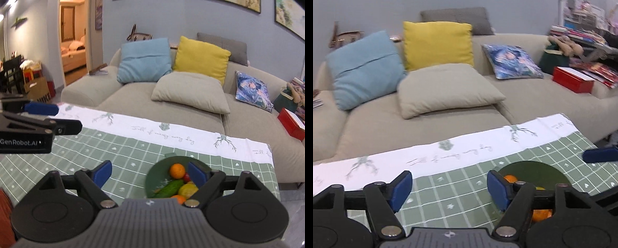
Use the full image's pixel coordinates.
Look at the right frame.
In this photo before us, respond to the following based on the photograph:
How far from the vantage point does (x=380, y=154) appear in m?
0.60

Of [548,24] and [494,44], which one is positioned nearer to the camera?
[494,44]

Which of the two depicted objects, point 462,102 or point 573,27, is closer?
point 462,102

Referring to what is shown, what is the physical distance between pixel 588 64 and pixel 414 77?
4.195 ft

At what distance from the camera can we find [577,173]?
1.671 feet

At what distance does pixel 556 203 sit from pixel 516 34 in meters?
1.59

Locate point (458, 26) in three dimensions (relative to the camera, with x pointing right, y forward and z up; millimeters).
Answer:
(-36, 1134, 618)

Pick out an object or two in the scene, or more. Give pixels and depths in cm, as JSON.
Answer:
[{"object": "beige sofa", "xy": [448, 110], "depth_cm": 83.0}, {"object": "bowl", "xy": [532, 171], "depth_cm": 45.9}, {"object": "red box", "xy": [572, 80], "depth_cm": 102.3}]

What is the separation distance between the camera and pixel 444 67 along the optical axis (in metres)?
1.02

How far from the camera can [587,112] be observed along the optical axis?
0.92m

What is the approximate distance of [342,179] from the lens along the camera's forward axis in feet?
1.61

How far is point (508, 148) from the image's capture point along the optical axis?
625 mm

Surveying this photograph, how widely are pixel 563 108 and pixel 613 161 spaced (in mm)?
790

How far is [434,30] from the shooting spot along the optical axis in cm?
108.5

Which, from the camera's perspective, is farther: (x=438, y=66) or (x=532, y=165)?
(x=438, y=66)

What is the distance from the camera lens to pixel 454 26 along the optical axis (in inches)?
44.33

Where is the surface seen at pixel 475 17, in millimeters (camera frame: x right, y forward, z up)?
(84, 1271, 774)

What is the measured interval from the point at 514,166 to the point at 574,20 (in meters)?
1.90
